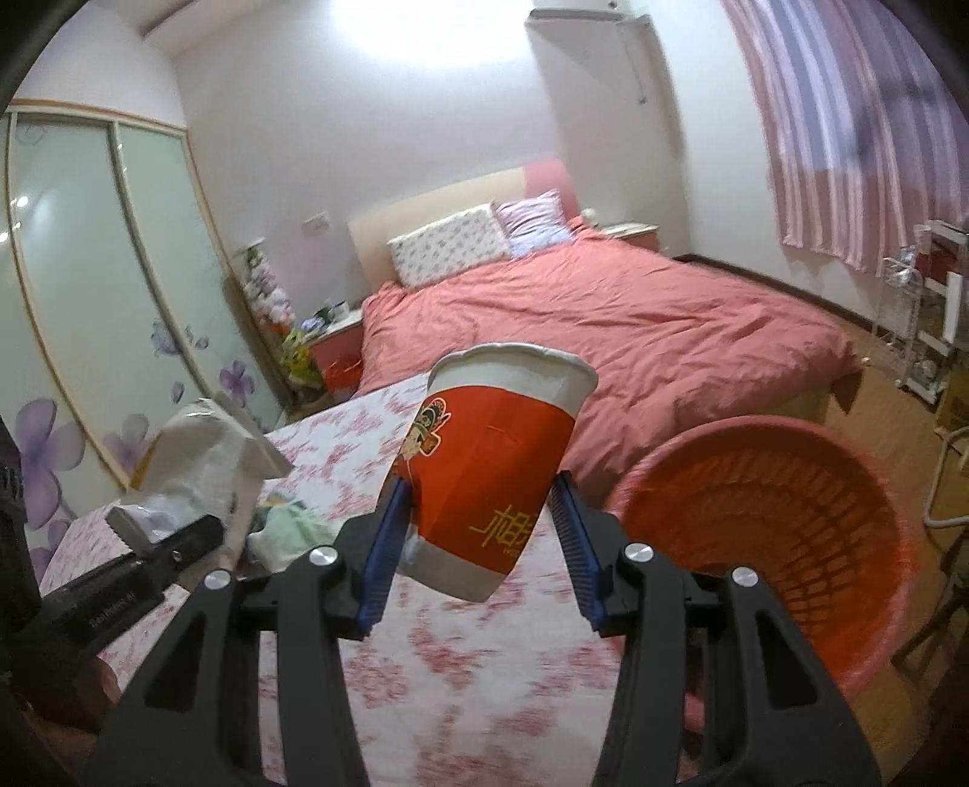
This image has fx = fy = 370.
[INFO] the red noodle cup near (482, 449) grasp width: 5 cm
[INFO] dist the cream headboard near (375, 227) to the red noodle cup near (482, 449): 238 cm
